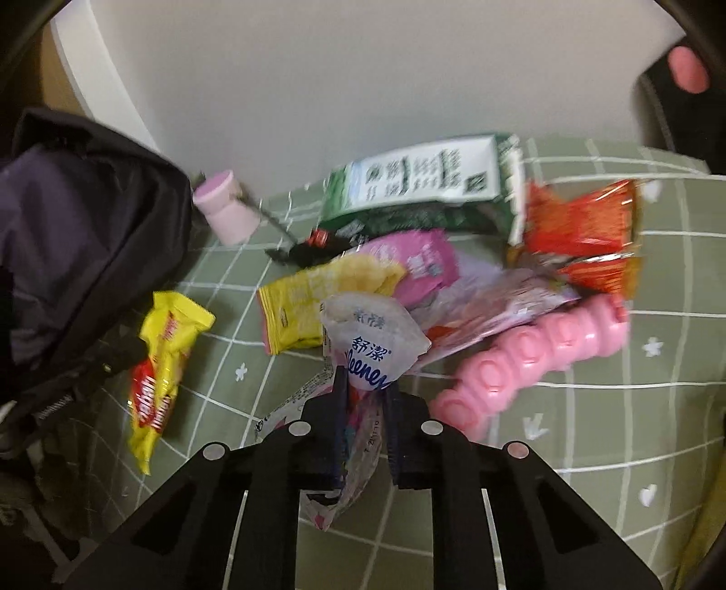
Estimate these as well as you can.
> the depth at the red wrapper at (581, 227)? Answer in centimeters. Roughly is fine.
Roughly 11 cm.
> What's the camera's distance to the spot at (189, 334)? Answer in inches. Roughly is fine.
6 in.
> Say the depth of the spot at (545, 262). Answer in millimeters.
That's 127 mm.
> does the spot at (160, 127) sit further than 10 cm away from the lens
yes
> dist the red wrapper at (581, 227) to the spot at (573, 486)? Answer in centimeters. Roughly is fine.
Around 13 cm, point to point.
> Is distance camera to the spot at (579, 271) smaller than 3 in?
no
